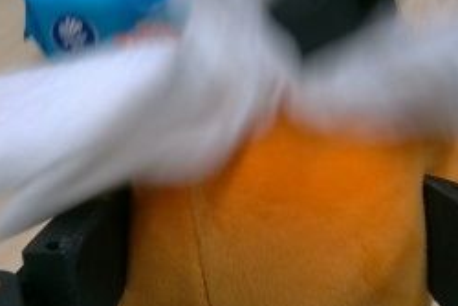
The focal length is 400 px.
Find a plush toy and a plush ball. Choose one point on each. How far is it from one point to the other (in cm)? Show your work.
Plush toy: at (275, 151), depth ≈ 8.3 cm
Plush ball: at (275, 303), depth ≈ 7.2 cm
Difference in the image plane ≈ 2.8 cm
Depth difference = 8.3 - 7.2 = 1.1 cm
Total distance = √(difference in the image plane² + depth difference²) = √(2.8² + 1.1²) = 3.0 cm
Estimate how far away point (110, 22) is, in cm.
27.9
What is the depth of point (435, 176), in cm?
8.8
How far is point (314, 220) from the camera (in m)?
0.082
